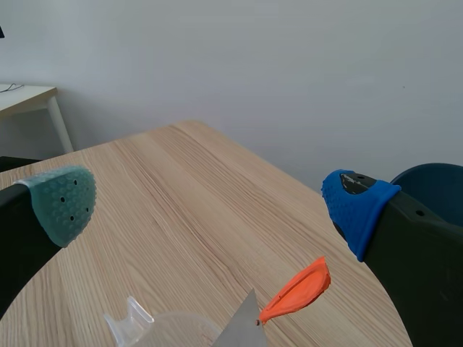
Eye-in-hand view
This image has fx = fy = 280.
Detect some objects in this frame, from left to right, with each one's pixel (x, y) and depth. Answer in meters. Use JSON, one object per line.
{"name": "white table", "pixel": [27, 97], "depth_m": 0.917}
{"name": "clear plastic container", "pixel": [139, 329], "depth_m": 0.303}
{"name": "dark blue bin", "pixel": [439, 186], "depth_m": 0.447}

